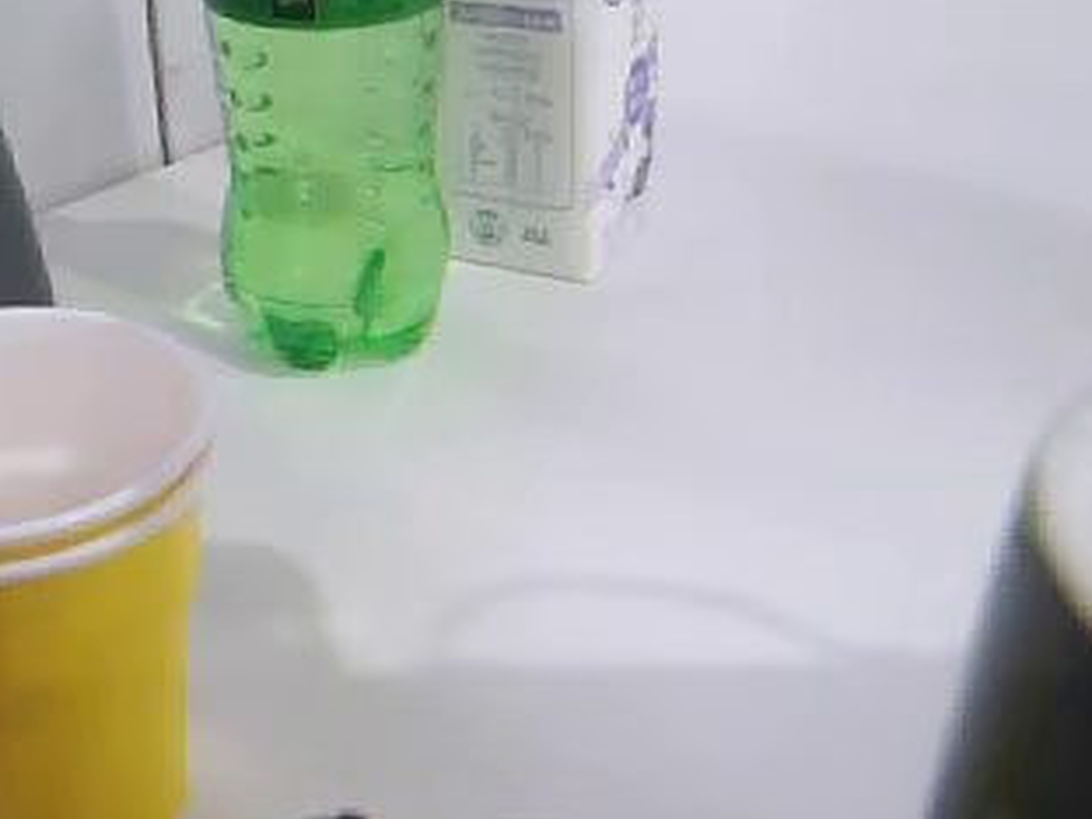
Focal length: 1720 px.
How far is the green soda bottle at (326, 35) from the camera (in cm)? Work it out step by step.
Actual span: about 5.4 cm
Edges: (213, 37), (437, 35)
Span in pixels = sqrt((437 - 213)^2 + (37 - 35)^2) = 224 px
Distance from the camera = focal length * actual span / span in pixels = 1720 * 5.4 / 224 = 41.5 cm
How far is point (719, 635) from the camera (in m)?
0.36
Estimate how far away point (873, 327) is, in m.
0.47
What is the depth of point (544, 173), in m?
0.49
